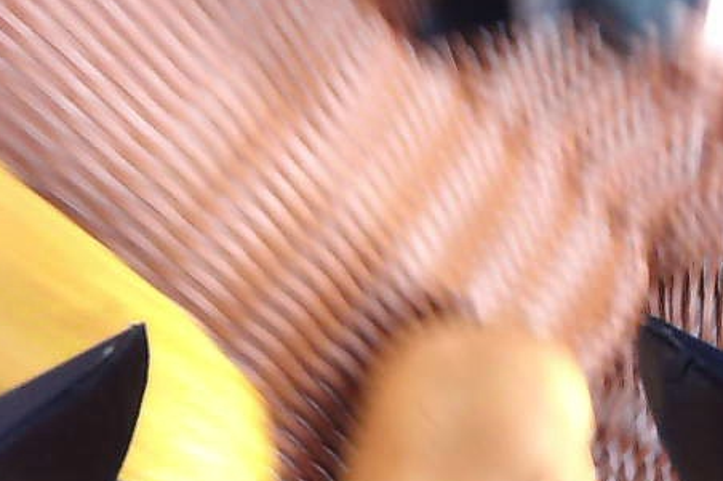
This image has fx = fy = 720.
Input: With respect to the picture, does the corn head down or up to reach the potato?
Output: Down
Input: Answer right or left: where is the potato relative to the corn in the photo?
Output: Right
